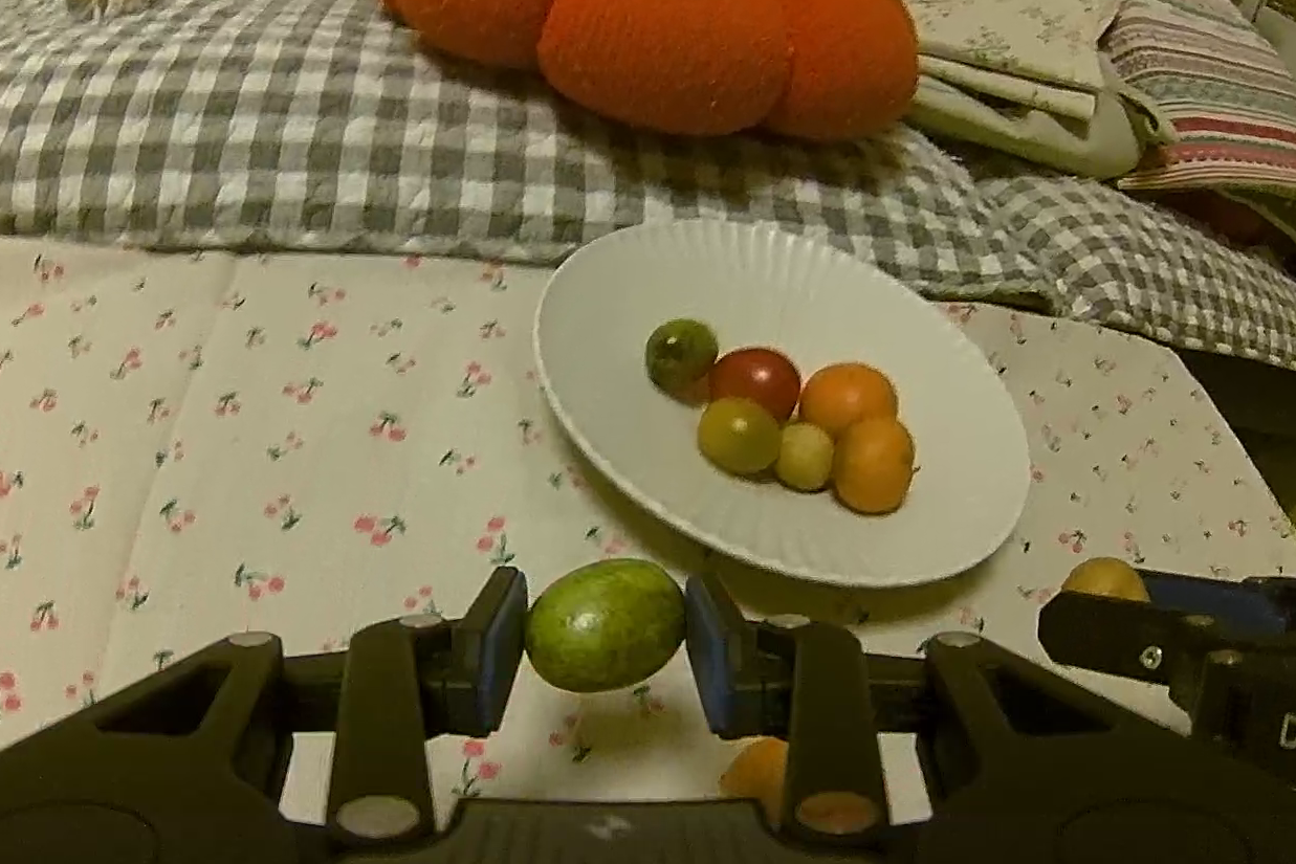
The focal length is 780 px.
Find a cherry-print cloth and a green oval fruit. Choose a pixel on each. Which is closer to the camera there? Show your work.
Cherry-print cloth: pixel (197, 455), depth ≈ 26.2 cm
Green oval fruit: pixel (606, 624), depth ≈ 14.3 cm
Depths: 14.3 < 26.2
Answer: green oval fruit
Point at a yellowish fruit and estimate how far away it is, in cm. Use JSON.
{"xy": [1102, 577], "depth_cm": 16.1}
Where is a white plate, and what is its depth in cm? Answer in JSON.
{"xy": [932, 517], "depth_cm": 27.4}
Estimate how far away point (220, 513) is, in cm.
24.7
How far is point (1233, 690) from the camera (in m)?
0.102
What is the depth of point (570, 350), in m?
0.296
